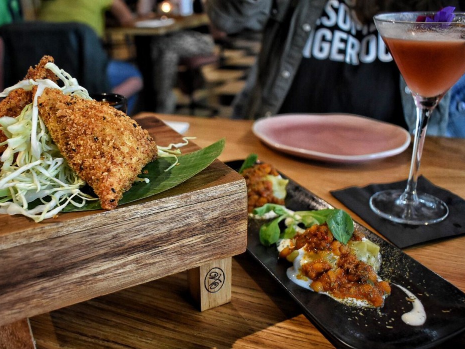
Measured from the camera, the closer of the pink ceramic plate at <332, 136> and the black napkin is the black napkin.
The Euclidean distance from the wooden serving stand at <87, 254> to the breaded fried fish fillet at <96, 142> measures 6.9 cm.
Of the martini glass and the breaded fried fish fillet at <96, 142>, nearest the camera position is the breaded fried fish fillet.
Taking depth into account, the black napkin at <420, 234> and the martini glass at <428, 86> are 12.5 cm apart.
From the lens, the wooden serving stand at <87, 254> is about 32.3 cm away.
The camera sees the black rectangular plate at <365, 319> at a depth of 35.6 cm.
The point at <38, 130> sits 35.7 cm from the camera.
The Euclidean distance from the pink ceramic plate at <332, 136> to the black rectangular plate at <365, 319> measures 35.0 cm.
